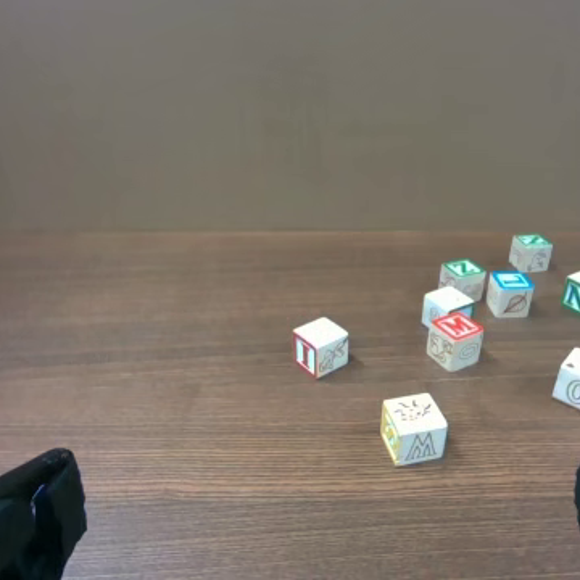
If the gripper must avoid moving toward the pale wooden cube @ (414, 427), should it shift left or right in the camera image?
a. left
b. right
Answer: a
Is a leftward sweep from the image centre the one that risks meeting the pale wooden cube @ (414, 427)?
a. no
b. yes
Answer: a
